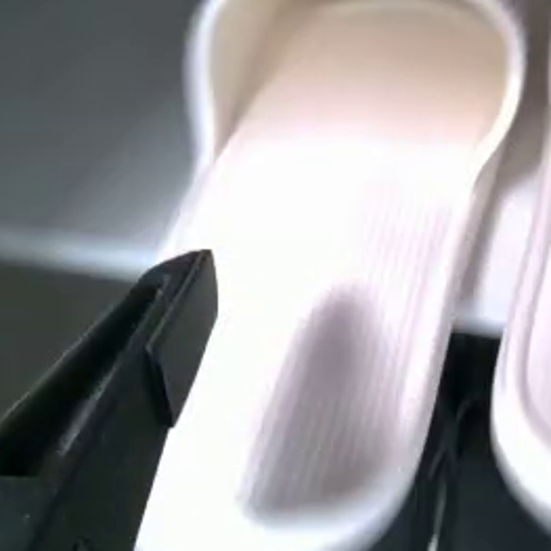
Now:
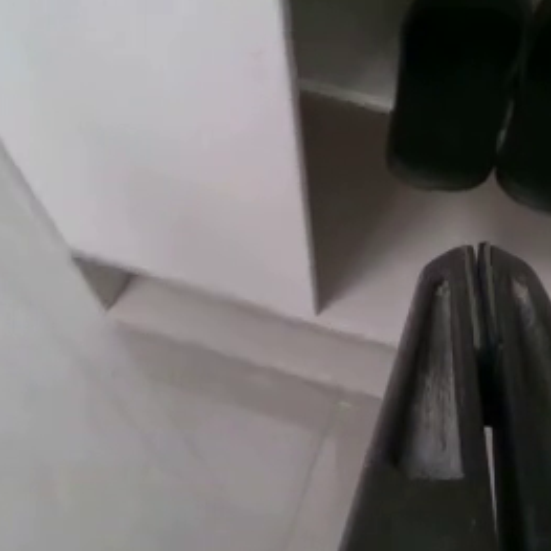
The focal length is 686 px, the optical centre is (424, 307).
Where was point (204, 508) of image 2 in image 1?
out of view
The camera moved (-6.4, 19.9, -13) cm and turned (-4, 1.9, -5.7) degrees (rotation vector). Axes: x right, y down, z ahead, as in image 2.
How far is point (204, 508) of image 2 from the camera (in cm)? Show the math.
Same point in image 1: out of view, so can't triangulate
Estimated depth ~ 87.2 cm
